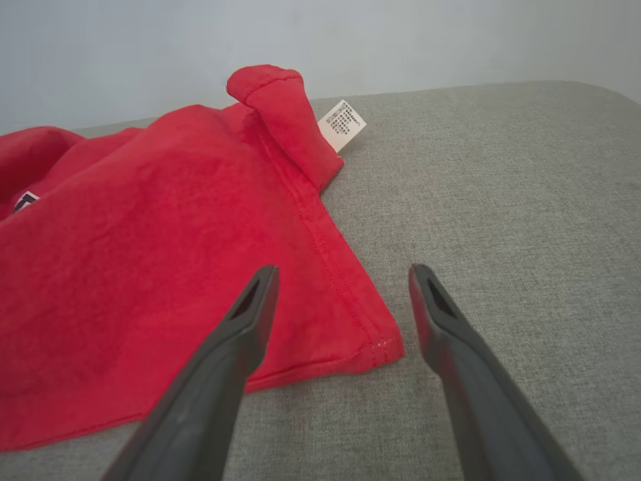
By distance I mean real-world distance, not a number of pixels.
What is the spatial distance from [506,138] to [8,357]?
32.8 cm

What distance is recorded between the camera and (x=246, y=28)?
1.555 feet

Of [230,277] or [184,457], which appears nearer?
[184,457]

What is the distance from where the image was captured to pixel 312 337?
0.459ft

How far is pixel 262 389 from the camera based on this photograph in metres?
0.135

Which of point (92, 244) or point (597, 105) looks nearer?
point (92, 244)

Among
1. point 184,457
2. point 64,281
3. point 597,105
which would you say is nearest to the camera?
point 184,457

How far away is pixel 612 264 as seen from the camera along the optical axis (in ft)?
0.483

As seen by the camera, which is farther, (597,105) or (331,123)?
(597,105)

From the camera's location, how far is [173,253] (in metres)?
0.167

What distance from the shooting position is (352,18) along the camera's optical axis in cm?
45.4

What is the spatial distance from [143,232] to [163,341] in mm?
54

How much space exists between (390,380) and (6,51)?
0.699m

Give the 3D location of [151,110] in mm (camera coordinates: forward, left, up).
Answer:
(556, 265, 204)

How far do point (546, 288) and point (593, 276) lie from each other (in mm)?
26

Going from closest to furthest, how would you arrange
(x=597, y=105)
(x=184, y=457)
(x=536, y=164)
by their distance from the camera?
(x=184, y=457), (x=536, y=164), (x=597, y=105)

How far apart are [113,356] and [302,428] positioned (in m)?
0.093

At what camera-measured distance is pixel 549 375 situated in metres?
0.117

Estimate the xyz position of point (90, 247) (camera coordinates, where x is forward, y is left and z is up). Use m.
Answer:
(0.161, 0.106, -0.004)

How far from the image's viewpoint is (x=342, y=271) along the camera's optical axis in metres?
0.162

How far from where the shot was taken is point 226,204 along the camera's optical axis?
17.9 centimetres

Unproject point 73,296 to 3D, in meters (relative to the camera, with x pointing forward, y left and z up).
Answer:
(0.153, 0.110, -0.025)

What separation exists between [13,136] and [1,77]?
446 mm
